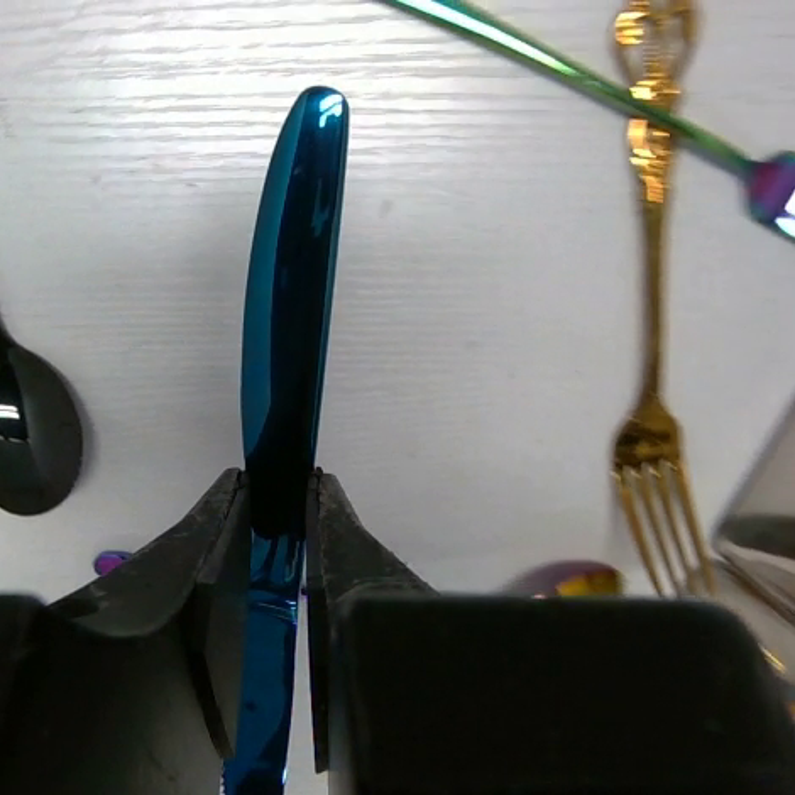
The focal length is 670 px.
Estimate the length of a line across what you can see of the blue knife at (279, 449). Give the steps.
Actual size ≈ 1.5 cm
Opposite edges: (244, 446), (313, 453)
Apparent size = √((313 − 244)² + (453 − 446)²) = 69 px
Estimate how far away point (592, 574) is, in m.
0.256
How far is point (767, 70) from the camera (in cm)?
20.6
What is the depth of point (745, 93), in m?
0.207
